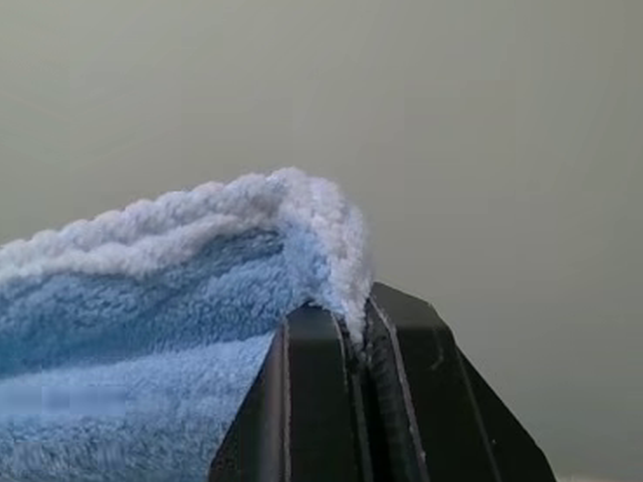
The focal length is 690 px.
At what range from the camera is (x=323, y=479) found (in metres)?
0.06

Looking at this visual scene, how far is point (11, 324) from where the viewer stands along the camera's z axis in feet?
0.35

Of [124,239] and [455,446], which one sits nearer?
[455,446]

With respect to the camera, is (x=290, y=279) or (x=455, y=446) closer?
(x=455, y=446)

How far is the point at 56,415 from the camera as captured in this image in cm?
10.1

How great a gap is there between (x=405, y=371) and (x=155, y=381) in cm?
4.7

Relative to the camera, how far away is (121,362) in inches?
4.15

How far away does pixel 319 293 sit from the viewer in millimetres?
93

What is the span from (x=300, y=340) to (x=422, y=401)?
0.62 inches

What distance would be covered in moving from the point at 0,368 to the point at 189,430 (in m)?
0.03

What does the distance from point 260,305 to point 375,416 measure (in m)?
0.03

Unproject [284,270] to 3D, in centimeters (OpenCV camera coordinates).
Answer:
(-0.6, 0.4, 10.2)

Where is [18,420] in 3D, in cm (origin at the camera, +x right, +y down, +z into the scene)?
(-4.6, 2.7, 10.0)

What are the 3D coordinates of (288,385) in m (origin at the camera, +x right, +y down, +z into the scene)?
(-0.003, 0.015, 0.071)

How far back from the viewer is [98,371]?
0.10m

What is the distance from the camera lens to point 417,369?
2.90 inches

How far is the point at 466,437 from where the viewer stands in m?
0.07

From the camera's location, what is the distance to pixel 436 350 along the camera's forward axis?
7.7cm

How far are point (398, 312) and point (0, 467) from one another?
0.204 ft

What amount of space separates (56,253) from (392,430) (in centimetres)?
6.6
